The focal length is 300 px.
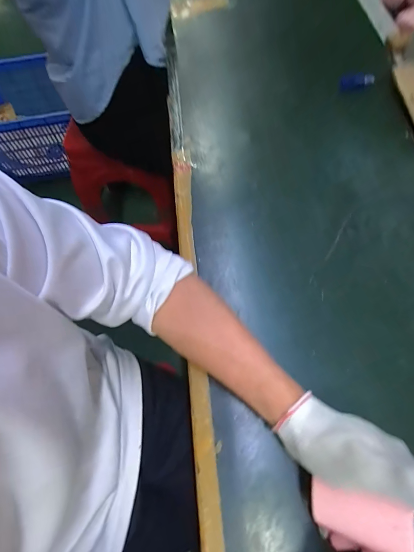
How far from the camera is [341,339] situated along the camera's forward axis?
0.338 m

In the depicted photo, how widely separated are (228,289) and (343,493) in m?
0.219

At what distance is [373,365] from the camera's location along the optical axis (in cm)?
32.5

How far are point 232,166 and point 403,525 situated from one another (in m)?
0.410

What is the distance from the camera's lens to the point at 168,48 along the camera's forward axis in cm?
53.3

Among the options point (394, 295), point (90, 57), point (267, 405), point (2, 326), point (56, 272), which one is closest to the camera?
point (2, 326)

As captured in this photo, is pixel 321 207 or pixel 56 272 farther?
pixel 321 207

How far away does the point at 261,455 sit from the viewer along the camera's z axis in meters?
0.297

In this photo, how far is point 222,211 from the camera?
410 millimetres

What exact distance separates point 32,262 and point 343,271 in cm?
32.5

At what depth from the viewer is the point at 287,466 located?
0.288 metres

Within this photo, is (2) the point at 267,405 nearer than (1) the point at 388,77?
Yes

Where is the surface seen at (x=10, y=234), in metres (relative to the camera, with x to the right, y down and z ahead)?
(-0.132, -0.028, 0.204)

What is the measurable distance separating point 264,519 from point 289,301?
213 millimetres

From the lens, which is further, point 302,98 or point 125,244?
point 302,98

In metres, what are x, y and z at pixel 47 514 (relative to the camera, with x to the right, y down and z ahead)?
(-0.146, 0.219, 0.279)

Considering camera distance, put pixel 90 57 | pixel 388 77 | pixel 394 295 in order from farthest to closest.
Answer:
pixel 90 57 > pixel 388 77 > pixel 394 295

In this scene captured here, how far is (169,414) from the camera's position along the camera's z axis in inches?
16.45

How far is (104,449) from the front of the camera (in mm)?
371

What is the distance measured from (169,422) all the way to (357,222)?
1.189 ft

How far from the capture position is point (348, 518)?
22.7cm

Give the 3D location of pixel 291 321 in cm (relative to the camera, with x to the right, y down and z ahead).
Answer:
(9.7, 5.2, 35.1)

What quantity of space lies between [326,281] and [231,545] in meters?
0.280
